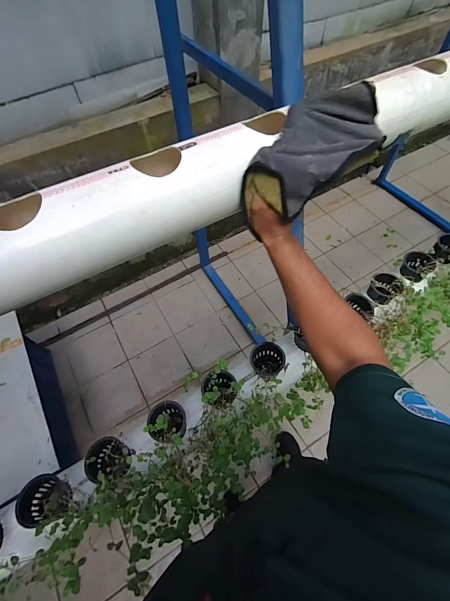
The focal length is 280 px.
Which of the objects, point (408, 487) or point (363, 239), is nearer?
point (408, 487)

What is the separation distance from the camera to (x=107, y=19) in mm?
1172

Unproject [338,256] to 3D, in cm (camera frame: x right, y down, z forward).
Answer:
(78.7, -30.5, 194.4)

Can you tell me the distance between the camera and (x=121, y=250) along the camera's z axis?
0.348m

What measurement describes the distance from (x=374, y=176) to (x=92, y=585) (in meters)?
2.948

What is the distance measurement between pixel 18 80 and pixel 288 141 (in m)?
1.461

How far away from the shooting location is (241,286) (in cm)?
180.0

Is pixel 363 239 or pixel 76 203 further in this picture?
pixel 363 239

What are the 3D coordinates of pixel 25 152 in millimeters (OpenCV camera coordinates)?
(-985, -730, 1380)

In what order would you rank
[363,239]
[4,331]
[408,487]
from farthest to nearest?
1. [363,239]
2. [4,331]
3. [408,487]

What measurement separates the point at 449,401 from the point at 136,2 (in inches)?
90.76

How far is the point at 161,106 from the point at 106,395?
5.015 feet

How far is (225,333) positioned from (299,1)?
1375 mm

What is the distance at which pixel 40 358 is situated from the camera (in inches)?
59.20

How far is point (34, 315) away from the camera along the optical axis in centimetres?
171.5

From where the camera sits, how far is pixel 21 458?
1.101 meters

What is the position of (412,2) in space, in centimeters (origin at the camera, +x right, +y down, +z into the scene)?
(120.9, -192.1, 180.3)

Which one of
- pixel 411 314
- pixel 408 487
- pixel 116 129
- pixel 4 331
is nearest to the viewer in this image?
pixel 408 487

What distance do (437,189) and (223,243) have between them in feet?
5.758

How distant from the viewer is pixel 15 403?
3.678 feet

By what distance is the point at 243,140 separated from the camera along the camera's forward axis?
36.2 centimetres

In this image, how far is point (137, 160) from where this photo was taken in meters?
0.352

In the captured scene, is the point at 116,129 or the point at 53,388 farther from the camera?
the point at 53,388
